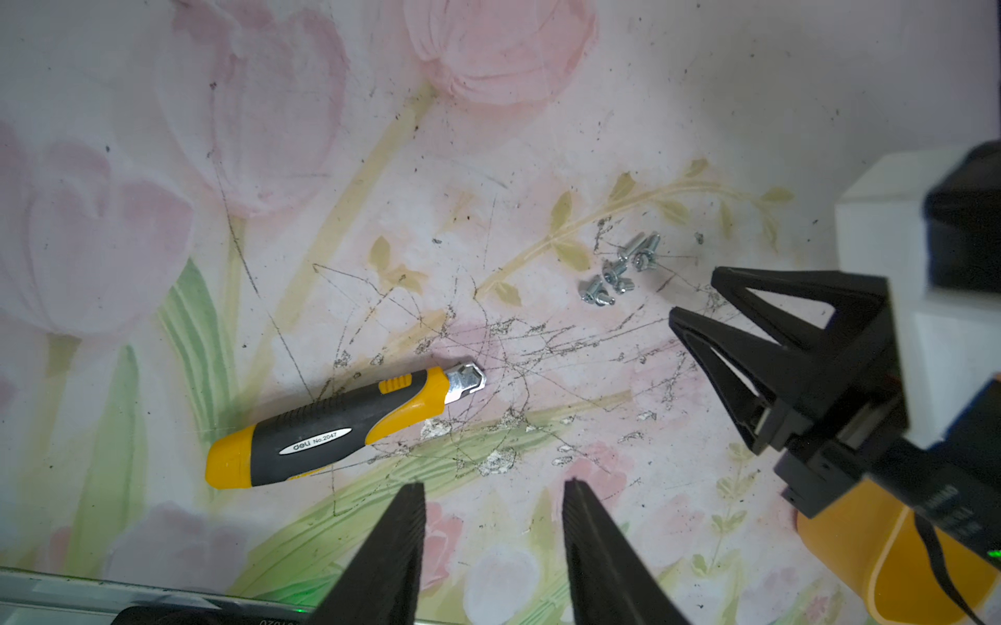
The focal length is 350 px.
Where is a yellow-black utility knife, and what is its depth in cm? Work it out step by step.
Position in the image: (304, 439)
Edges: (334, 396), (353, 451)
Size in the image = √((353 - 334)² + (451 - 396)²) = 58 px
Real size ≈ 3.2 cm
Depth = focal length × real size / size in the image = 350 × 3.2 / 58 = 19.3 cm
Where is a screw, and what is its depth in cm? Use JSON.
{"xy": [631, 248], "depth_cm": 24.0}
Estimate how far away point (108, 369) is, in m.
0.187
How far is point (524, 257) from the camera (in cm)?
22.6
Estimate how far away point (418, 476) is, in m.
0.238
